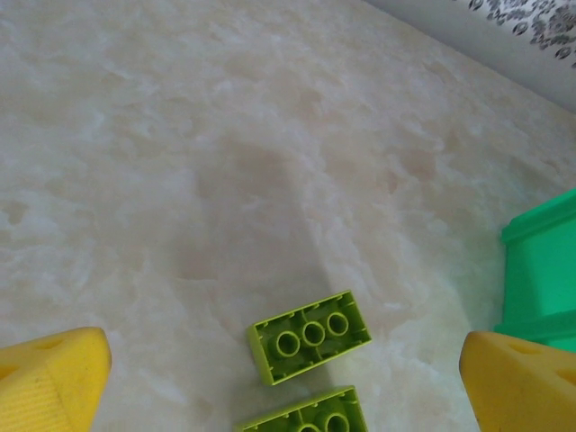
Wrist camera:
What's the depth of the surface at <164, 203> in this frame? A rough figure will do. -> 9 inches
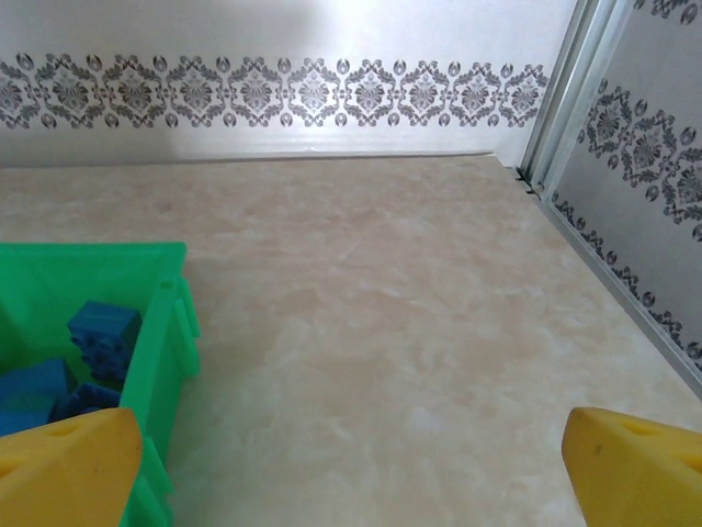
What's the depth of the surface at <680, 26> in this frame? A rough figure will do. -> 14 inches
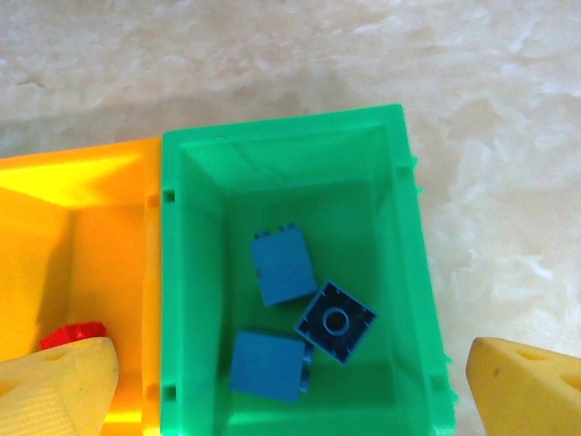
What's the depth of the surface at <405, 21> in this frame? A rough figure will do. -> 10 inches
